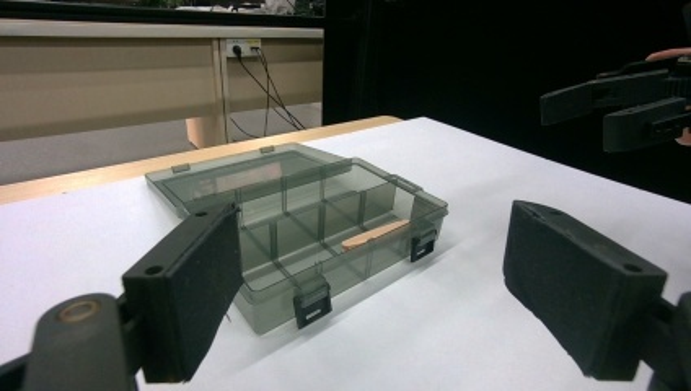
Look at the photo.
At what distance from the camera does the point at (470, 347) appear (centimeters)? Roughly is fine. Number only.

24

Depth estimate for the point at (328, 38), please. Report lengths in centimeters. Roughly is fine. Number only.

117

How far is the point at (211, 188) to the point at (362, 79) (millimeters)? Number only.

901

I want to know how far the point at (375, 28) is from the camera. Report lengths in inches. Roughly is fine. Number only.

44

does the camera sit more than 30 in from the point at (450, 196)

No.

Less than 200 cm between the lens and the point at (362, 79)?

Yes.

